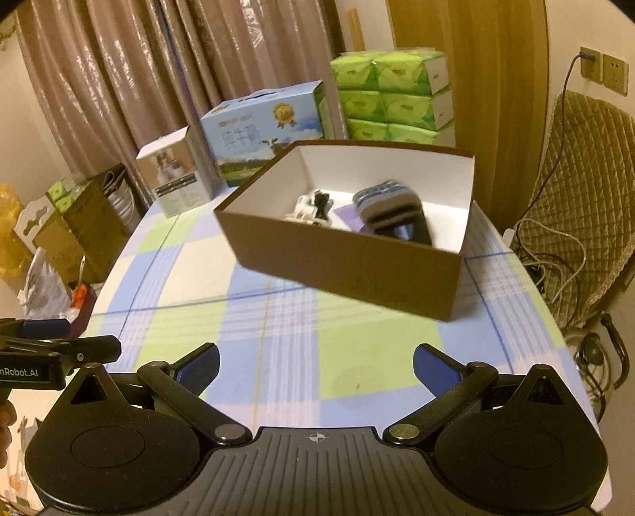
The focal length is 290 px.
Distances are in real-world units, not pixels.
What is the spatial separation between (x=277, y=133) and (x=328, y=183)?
16.2 cm

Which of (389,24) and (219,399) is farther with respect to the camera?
(389,24)

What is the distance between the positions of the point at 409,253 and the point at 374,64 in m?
0.48

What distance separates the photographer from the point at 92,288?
3.390 ft

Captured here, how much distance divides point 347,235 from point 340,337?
0.424 ft

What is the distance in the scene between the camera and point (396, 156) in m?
0.47

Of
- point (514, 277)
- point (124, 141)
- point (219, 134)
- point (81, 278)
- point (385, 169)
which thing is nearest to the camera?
point (514, 277)

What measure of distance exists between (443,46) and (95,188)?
154.5 cm

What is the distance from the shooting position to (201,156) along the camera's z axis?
2.140ft

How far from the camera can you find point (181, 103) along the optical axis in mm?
1217

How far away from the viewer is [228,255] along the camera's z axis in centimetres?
52.8

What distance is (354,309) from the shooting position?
389mm

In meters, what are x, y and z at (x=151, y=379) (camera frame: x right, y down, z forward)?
(-0.048, 0.031, 0.074)

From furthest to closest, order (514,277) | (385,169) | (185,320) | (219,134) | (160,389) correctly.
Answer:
(219,134), (385,169), (185,320), (514,277), (160,389)

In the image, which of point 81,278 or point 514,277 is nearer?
point 514,277

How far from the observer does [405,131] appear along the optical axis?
0.59 meters

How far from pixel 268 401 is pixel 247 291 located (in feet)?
0.62

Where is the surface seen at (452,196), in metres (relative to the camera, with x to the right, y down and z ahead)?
(0.236, -0.136, 0.464)

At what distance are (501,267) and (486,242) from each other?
0.181 ft

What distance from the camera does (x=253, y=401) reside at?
0.32 m

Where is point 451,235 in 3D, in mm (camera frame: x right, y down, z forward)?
(216, -63, 436)

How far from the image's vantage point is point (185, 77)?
1.13 metres

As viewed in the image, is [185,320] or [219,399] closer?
[219,399]
